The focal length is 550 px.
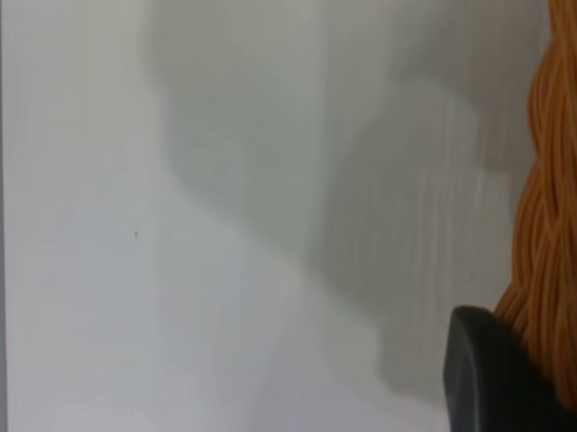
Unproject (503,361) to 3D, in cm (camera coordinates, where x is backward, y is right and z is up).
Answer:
(-10.2, 3.8, -2.5)

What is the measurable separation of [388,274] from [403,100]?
6.2cm

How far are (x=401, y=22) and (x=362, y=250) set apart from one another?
0.08 meters

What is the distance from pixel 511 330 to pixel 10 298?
264 millimetres

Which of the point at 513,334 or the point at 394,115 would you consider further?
the point at 394,115

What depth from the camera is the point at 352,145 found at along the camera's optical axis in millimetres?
202

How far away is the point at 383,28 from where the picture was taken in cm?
19.3

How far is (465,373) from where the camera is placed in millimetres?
110

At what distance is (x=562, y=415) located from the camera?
8.8cm

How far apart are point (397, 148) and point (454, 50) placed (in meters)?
0.04

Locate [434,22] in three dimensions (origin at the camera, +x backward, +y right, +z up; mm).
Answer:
(-185, 46, 67)

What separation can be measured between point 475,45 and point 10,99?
0.734 ft

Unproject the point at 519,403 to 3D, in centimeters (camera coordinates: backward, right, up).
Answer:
(-8.9, 3.6, -2.9)

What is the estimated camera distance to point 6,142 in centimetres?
28.2

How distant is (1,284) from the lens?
11.71 inches

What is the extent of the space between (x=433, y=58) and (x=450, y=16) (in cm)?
1.4

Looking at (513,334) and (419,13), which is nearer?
(513,334)

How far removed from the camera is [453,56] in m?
0.18

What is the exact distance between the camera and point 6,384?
0.30 m

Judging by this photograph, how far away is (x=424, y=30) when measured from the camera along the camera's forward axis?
186 millimetres
